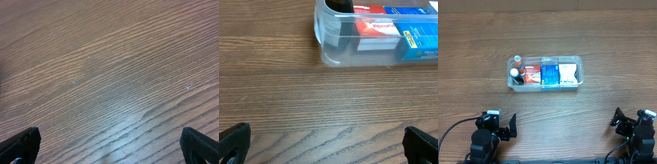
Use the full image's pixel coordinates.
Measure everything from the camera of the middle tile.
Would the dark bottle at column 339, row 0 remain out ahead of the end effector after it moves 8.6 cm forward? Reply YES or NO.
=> YES
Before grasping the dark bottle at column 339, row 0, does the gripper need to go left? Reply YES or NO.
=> NO
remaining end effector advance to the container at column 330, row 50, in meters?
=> 0.138 m or so.
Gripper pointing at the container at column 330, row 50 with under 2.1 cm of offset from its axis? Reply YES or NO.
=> YES
